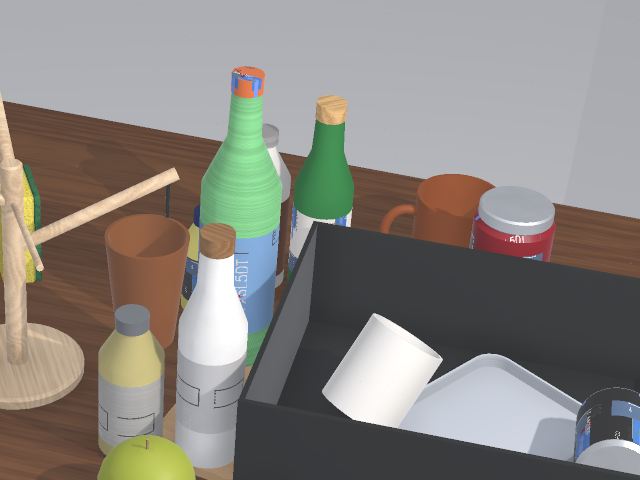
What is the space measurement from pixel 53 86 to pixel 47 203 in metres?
1.795

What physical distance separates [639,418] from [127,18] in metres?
2.691

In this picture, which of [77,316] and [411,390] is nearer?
[411,390]

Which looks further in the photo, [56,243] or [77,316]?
[56,243]

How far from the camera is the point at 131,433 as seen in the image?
1362 mm

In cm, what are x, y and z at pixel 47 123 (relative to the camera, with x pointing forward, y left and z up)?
(190.1, 33.6, 14.4)

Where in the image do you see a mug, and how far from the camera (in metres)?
(381, 374), 1.376 metres

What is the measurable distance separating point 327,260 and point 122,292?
22.9 centimetres

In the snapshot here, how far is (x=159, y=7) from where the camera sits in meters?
3.898

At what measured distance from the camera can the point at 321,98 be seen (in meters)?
1.506

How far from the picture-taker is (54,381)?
1447 millimetres

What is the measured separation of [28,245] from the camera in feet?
4.271

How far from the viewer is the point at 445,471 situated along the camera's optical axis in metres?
1.266

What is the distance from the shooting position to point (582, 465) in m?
1.238

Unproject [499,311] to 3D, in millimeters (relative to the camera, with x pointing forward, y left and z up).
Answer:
(1528, -178, -71)

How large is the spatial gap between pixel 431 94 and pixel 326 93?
0.248 metres

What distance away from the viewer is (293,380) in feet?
4.905

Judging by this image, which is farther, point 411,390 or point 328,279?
point 328,279
